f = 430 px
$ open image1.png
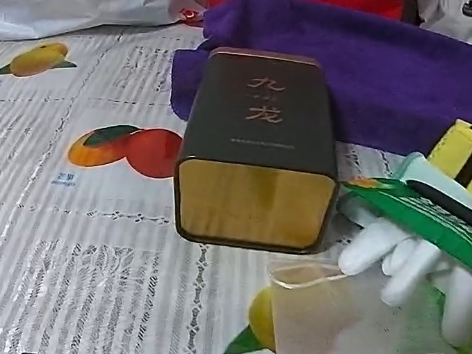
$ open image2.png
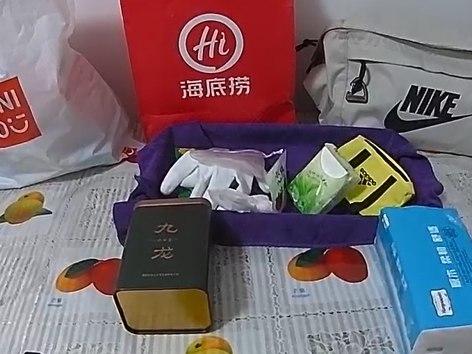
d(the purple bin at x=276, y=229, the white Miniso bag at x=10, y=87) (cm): 35.3
